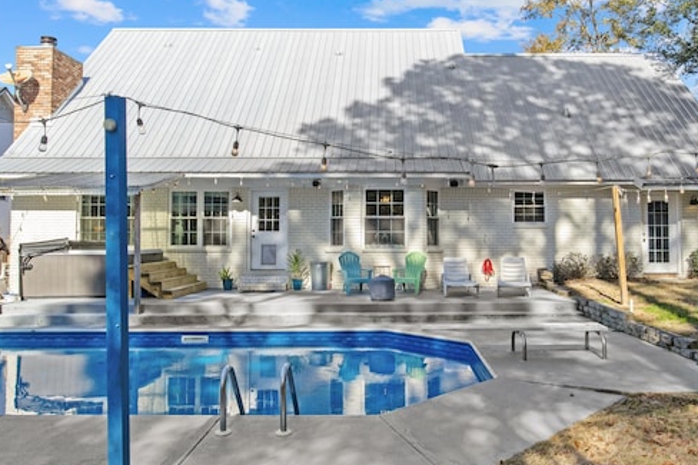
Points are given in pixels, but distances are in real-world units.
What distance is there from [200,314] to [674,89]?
14.8 m

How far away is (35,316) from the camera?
36.5 feet

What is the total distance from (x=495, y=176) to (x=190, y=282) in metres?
7.70

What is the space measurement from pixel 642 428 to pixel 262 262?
1002 centimetres

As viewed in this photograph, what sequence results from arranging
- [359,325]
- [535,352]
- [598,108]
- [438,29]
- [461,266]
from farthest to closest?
[438,29] > [598,108] > [461,266] > [359,325] > [535,352]

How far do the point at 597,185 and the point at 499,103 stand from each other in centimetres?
406

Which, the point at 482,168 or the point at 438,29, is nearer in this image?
the point at 482,168

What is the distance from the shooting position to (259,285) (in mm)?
12588

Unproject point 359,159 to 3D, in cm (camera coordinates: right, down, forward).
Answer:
(28, -179, 1297)

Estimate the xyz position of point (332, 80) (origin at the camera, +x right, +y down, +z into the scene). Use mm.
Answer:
(-472, -4545, 15892)

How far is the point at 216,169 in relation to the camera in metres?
12.6

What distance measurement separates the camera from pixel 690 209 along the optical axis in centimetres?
1319

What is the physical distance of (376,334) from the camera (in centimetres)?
984

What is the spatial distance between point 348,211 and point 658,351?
7.72 meters

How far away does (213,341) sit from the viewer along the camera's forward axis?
1012cm

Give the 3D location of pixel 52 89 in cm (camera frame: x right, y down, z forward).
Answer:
(-796, -387, 1495)

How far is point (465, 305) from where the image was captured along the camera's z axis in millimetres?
10786

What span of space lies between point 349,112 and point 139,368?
28.5 feet

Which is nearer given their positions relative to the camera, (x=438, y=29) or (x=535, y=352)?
(x=535, y=352)

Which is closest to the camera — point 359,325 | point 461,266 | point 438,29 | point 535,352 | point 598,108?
point 535,352

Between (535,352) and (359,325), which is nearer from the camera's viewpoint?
(535,352)

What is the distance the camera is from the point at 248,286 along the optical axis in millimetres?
12595

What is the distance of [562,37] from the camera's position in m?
25.1
